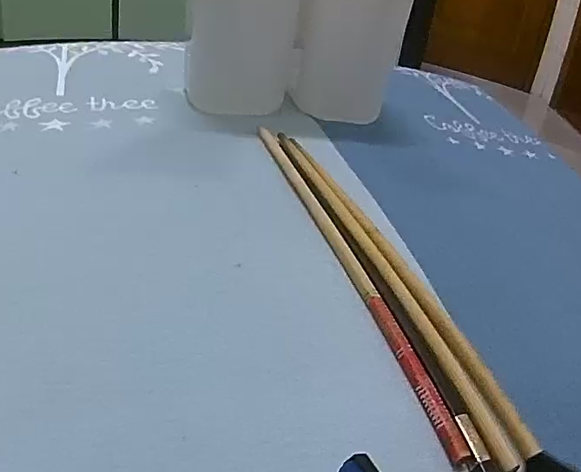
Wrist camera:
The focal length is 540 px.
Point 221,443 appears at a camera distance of 6.2in.
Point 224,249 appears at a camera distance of 9.2in.
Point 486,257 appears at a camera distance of 11.0in.
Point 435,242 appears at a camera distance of 10.9in.
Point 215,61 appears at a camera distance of 12.9in.
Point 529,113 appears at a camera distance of 93.8in.
